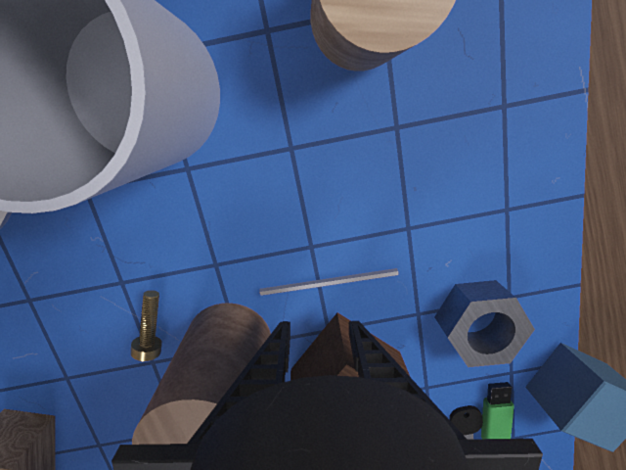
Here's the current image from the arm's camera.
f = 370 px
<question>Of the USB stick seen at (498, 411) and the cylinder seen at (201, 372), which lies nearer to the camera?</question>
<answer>Between the USB stick seen at (498, 411) and the cylinder seen at (201, 372), the one that comes first in depth is the cylinder.</answer>
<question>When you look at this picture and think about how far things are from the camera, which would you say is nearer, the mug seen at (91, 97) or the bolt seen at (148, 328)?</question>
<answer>The nearer to the camera, of the mug seen at (91, 97) and the bolt seen at (148, 328), is the mug.</answer>
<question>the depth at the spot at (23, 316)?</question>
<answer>The spot at (23, 316) has a depth from the camera of 20.2 cm.</answer>
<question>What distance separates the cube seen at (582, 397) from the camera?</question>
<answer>From the lens, the cube seen at (582, 397) is about 19.1 cm away.</answer>
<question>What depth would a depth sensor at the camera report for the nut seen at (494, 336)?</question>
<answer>The camera is separated from the nut seen at (494, 336) by 20.3 cm.</answer>
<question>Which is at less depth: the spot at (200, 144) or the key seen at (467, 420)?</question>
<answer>Of the spot at (200, 144) and the key seen at (467, 420), the shallower in depth is the spot at (200, 144).</answer>
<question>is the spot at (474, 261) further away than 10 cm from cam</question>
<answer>Yes.</answer>
